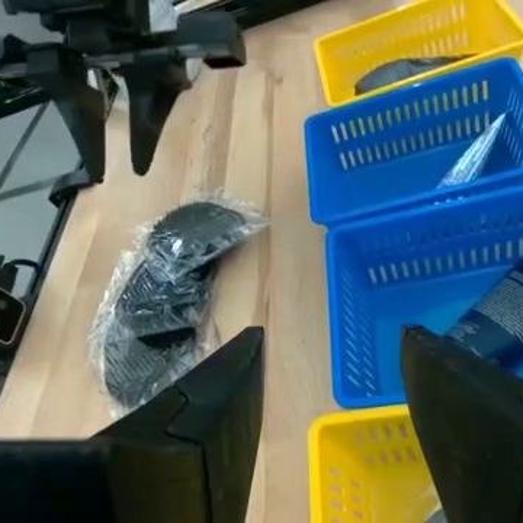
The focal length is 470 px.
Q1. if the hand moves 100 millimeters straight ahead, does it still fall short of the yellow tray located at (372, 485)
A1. nope

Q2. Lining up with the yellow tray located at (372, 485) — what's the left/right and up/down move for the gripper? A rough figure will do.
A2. Go 33 millimeters to the right and 132 millimeters down.

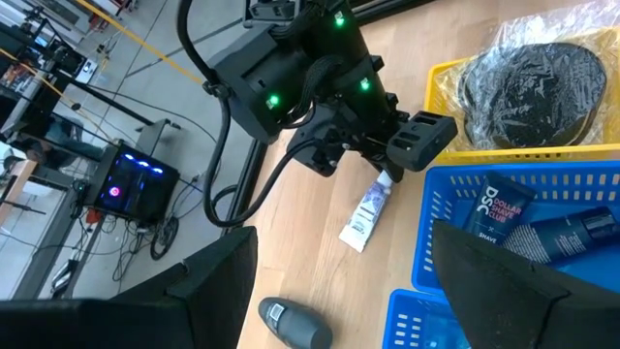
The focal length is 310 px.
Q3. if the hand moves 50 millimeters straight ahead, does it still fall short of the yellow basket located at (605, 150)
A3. yep

